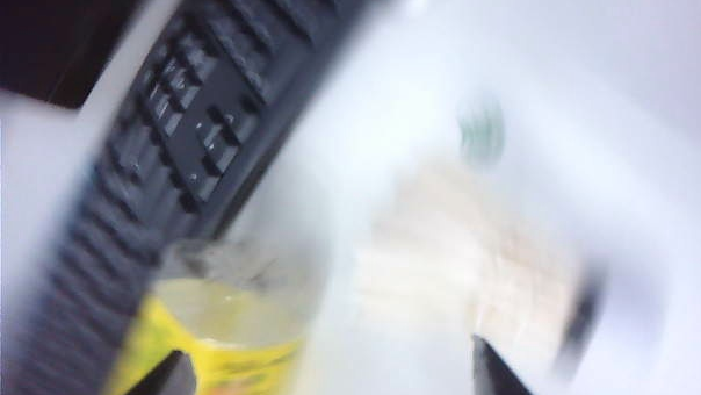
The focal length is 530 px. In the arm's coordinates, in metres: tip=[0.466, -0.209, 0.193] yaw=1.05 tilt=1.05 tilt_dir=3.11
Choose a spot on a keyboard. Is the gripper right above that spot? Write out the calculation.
Keyboard: at (197, 123)
Where the gripper would land: (556, 360)
Error right in the image: about -0.164 m
Error up in the image: about 0.110 m
Image right, in the arm's axes = (cos(yaw), sin(yaw)) = (cos(1.05), sin(1.05)) = (0.498, 0.867)
Image up, in the arm's axes = (-sin(yaw), cos(yaw)) = (-0.867, 0.498)
Move = error right * image right + error up * image up = -0.164 * (0.498, 0.867) + 0.110 * (-0.867, 0.498) = (-0.177, -0.087) m
Target = tip + move = (0.466, -0.209) + (-0.177, -0.087) = (0.289, -0.296) m
Length of the move = sqrt((-0.177)^2 + (-0.087)^2) = 0.197 m
Lined up (within 0.02 m)? 0.197 >= 0.02, so no
